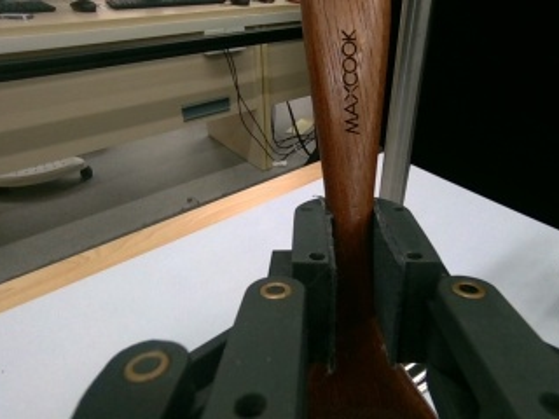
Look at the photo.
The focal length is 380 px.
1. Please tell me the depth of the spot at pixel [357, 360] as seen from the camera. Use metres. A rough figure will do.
The depth is 0.09m.
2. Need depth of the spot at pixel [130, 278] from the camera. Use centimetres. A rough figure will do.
Depth: 44cm.
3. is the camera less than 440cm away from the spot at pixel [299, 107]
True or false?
True
